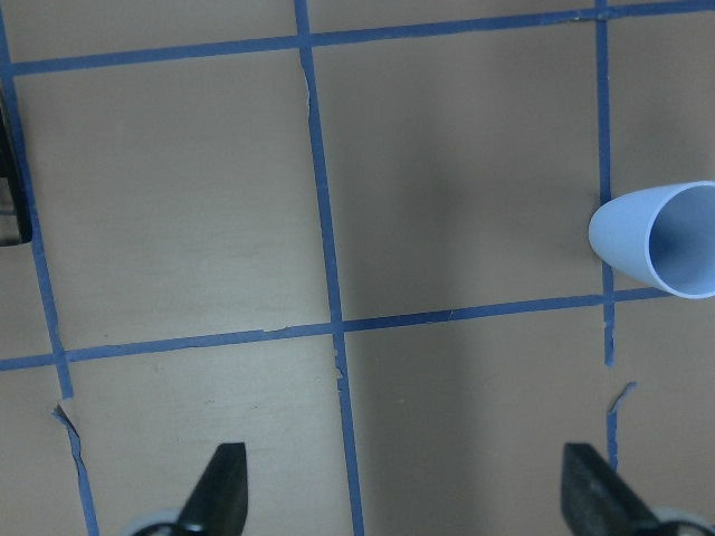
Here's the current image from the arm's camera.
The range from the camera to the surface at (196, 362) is 45.2 centimetres.
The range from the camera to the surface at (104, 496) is 46.6 centimetres.
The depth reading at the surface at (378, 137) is 43.1 centimetres.
